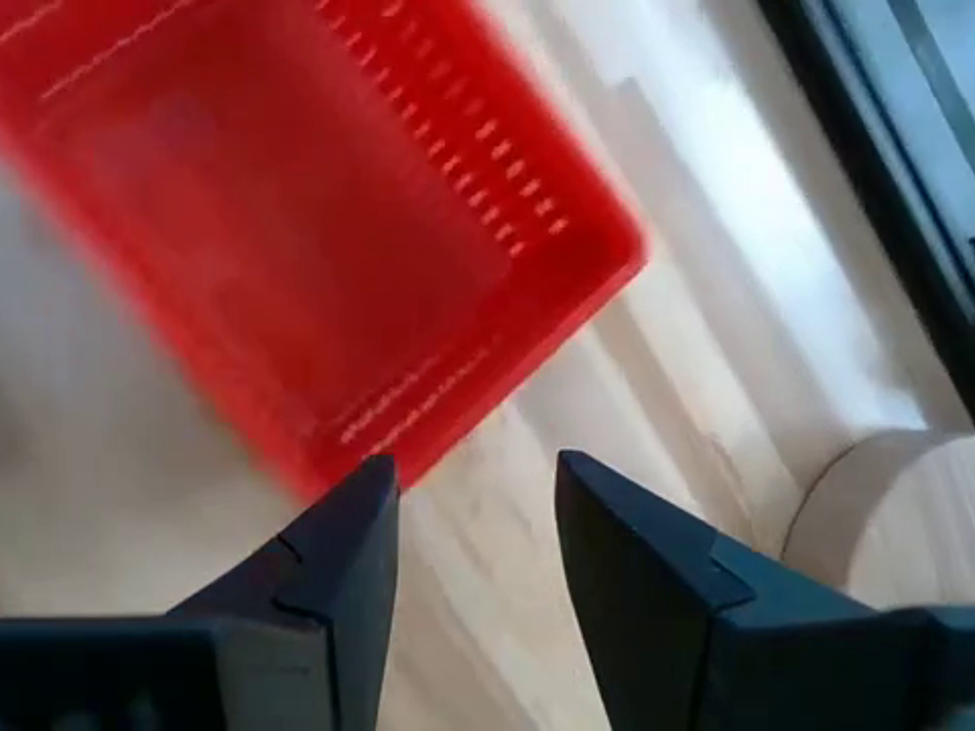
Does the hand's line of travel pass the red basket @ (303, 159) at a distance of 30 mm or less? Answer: No.
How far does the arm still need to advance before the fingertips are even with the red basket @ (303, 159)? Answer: I'd say 13.7 cm.
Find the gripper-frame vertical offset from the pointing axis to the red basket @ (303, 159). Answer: It's 4.4 cm up in the gripper's frame.
